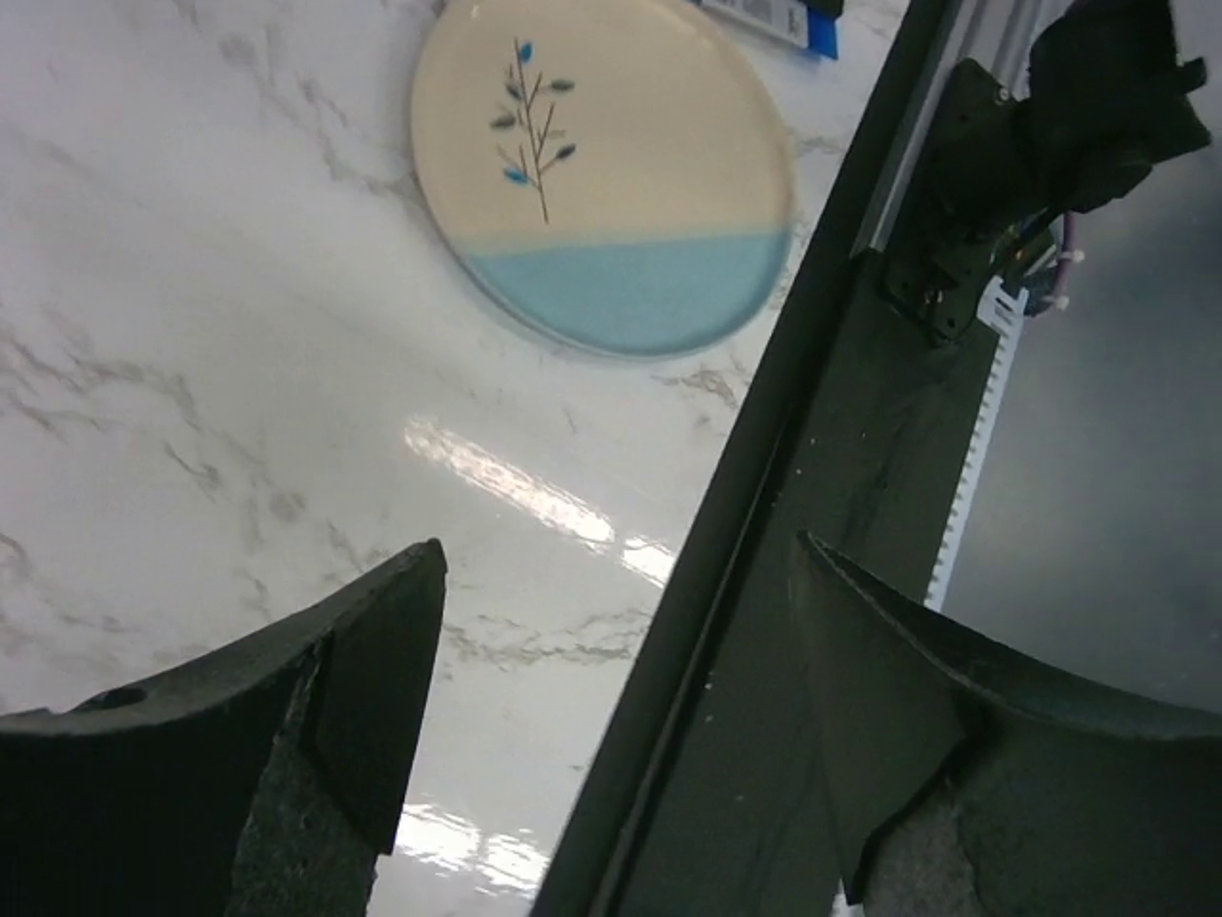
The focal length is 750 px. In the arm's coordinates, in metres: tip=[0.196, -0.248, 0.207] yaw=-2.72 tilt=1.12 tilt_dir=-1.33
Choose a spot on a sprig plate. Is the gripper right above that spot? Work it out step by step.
Sprig plate: pixel (602, 172)
Going straight down, the gripper lands at: (461, 589)
Offset right in the image ≈ 0.057 m
Offset up in the image ≈ 0.203 m
Image right, in the arm's axes = (cos(yaw), sin(yaw)) = (cos(-2.72), sin(-2.72)) = (-0.912, -0.409)
Image up, in the arm's axes = (-sin(yaw), cos(yaw)) = (0.409, -0.912)
Move = offset right × image right + offset up × image up = 0.057 × (-0.912, -0.409) + 0.203 × (0.409, -0.912) = (0.031, -0.208) m
Goal = tip + move = (0.196, -0.248) + (0.031, -0.208) = (0.227, -0.456) m
Length of the move = √(0.031² + (-0.208)²) = 0.210 m
Lined up (within 0.02 m)? 0.210 ≥ 0.02, so no
